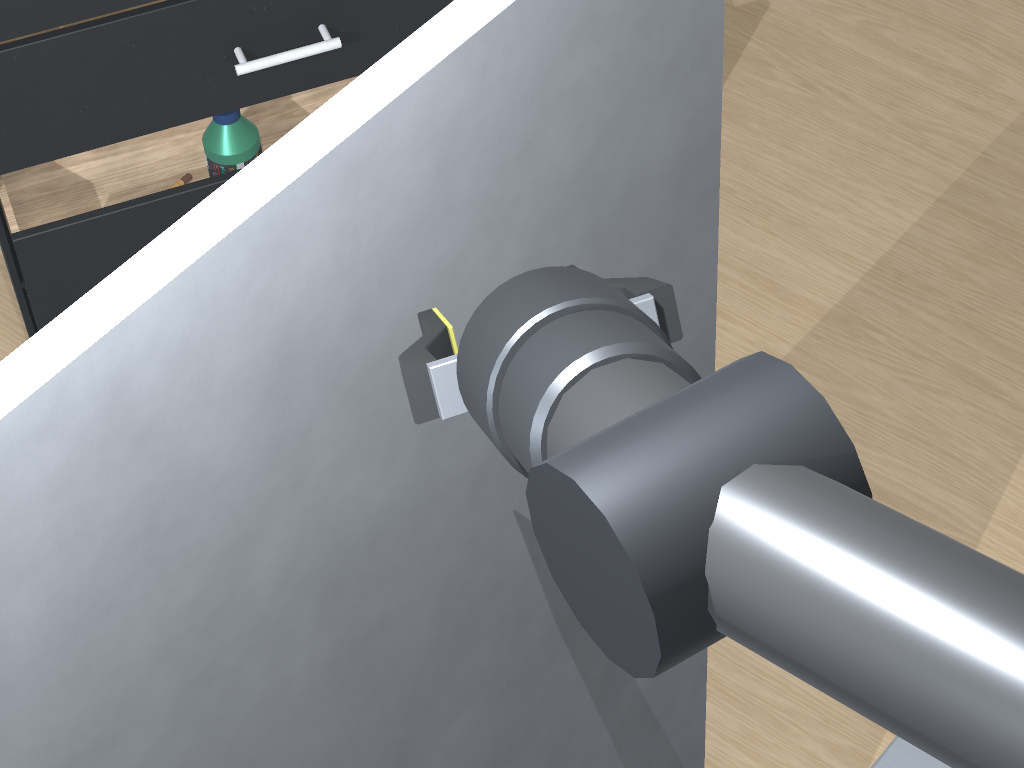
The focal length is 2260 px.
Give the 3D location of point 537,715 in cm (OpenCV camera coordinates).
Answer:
(1.4, 18.4, 125.7)

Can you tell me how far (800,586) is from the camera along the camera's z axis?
2.086 ft

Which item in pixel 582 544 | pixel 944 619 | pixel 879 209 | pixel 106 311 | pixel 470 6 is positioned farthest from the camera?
pixel 879 209

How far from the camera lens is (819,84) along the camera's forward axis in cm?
283.8

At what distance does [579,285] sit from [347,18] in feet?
5.128

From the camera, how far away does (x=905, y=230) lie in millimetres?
2658

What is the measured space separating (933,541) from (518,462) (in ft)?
0.683

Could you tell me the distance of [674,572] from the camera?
0.657 meters

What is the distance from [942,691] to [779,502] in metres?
0.080

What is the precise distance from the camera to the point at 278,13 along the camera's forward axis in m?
2.286

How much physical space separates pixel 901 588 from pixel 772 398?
0.284ft

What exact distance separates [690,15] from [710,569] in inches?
16.84

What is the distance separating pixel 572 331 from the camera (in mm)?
773

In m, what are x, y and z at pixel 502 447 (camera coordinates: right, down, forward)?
(-0.003, 0.022, 0.801)

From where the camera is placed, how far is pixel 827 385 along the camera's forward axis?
8.210ft

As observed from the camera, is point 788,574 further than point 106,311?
No

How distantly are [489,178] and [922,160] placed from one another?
1866mm

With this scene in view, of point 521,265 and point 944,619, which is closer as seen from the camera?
point 944,619

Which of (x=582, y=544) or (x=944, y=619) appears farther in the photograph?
(x=582, y=544)

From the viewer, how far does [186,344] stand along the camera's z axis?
831 mm

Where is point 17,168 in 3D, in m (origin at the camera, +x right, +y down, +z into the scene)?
(-0.504, -0.220, 2.306)

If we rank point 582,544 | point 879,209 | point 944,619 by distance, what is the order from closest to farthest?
point 944,619 < point 582,544 < point 879,209

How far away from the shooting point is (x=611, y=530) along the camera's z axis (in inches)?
25.78
